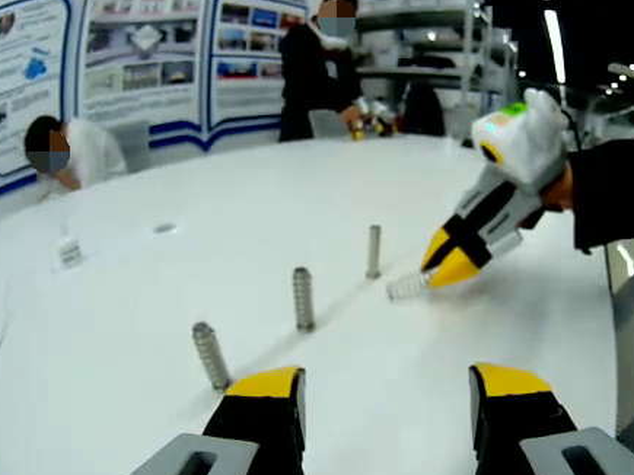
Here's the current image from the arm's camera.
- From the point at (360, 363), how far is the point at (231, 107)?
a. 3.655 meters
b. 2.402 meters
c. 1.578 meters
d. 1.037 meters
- b
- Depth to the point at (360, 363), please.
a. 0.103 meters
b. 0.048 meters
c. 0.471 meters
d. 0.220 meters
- d
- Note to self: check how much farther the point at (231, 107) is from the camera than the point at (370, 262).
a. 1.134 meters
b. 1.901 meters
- b
